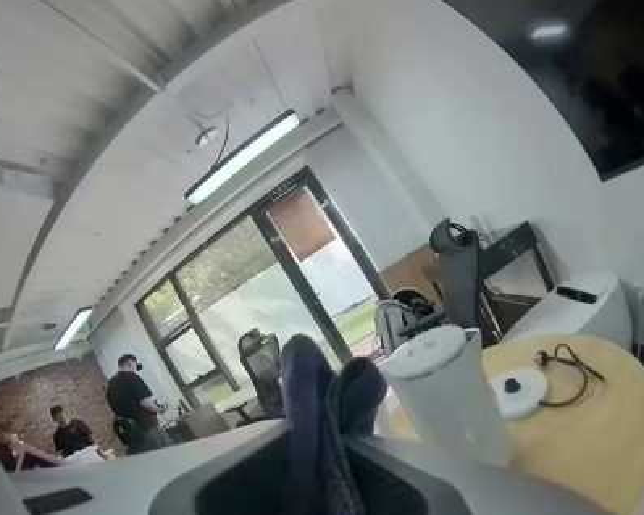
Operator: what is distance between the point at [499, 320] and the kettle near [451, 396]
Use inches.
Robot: Around 50.6 inches.
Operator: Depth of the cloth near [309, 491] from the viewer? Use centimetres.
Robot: Around 6.6 centimetres.
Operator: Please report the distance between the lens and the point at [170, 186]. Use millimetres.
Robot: Around 2315 millimetres.
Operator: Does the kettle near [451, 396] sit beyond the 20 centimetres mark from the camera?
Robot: Yes.
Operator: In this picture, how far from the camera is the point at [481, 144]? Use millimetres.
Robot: Around 1247 millimetres.
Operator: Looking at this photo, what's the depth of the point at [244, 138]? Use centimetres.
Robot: Around 240.0 centimetres.
